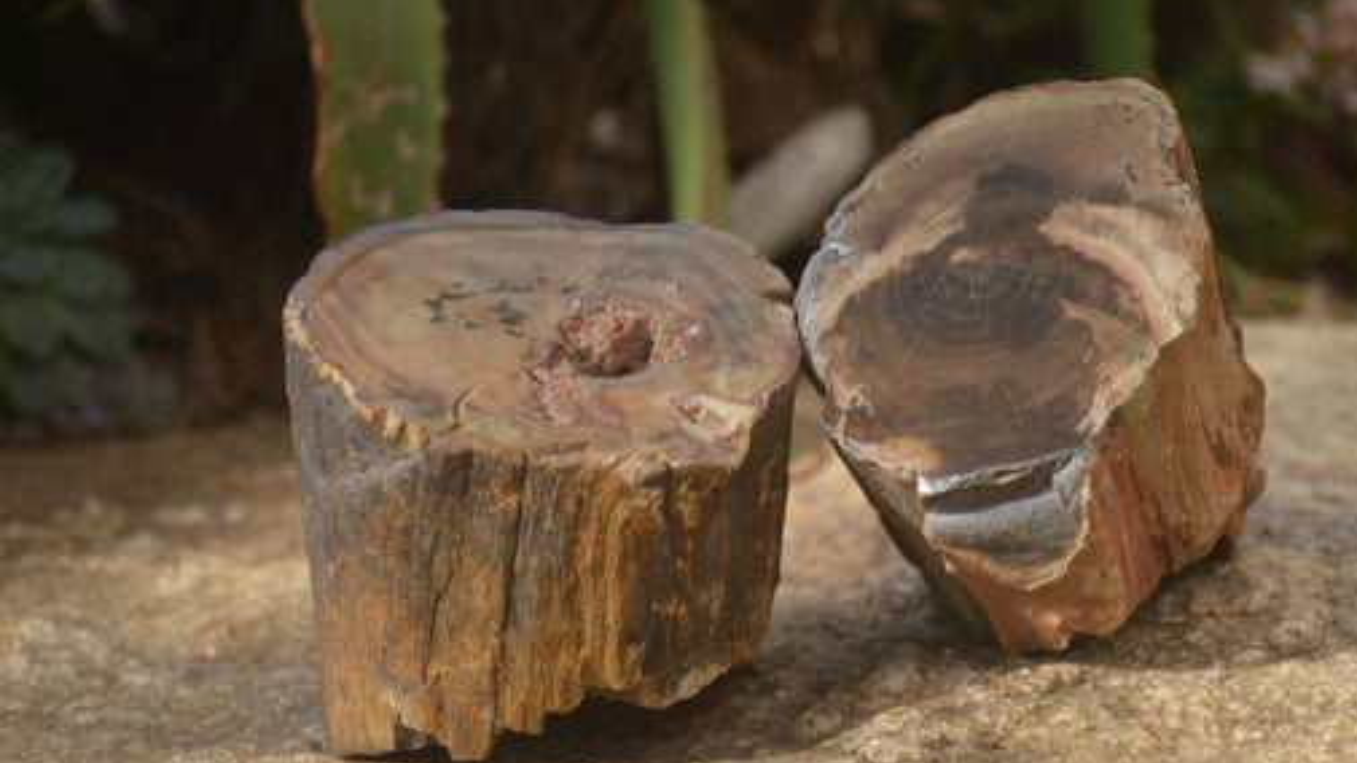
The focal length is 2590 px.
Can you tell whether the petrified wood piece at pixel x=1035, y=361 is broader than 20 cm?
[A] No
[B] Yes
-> A
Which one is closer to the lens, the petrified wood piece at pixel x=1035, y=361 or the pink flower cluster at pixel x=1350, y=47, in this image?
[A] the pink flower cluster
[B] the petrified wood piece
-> B
